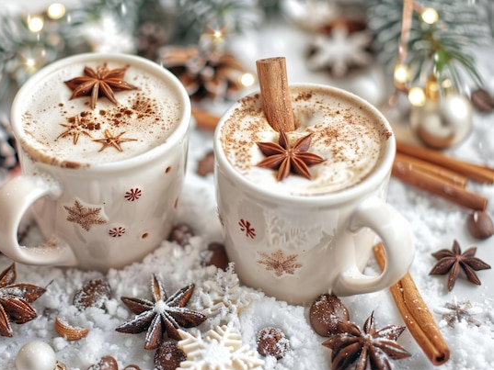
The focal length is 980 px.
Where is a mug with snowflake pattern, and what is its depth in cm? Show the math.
Position in the image: (95, 162)
Edge pixels: (52, 264), (139, 57)
Apparent span = sqrt((139 - 52)**2 + (264 - 57)**2) = 225 px
Real span ~ 10.5 cm
Distance = focal length * real span / apparent span = 980 * 10.5 / 225 = 45.7 cm
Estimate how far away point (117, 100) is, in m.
0.47
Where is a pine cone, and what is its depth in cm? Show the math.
Position in the image: (204, 72)
Edge pixels: (159, 54), (242, 85)
Apparent span = sqrt((242 - 159)**2 + (85 - 54)**2) = 89 px
Real span ~ 5.3 cm
Distance = focal length * real span / apparent span = 980 * 5.3 / 89 = 58.4 cm
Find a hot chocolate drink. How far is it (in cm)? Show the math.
Position in the image: (328, 141)
Edge pixels: (220, 140), (384, 141)
Apparent span = sqrt((384 - 220)**2 + (141 - 140)**2) = 164 px
Real span ~ 7.5 cm
Distance = focal length * real span / apparent span = 980 * 7.5 / 164 = 44.8 cm
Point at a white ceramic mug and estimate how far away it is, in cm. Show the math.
Position in the image: (317, 213)
Edge pixels: (257, 94), (341, 294)
Apparent span = sqrt((341 - 257)**2 + (294 - 94)**2) = 217 px
Real span ~ 9.8 cm
Distance = focal length * real span / apparent span = 980 * 9.8 / 217 = 44.3 cm
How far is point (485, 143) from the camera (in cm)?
54.6
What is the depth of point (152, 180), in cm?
44.9
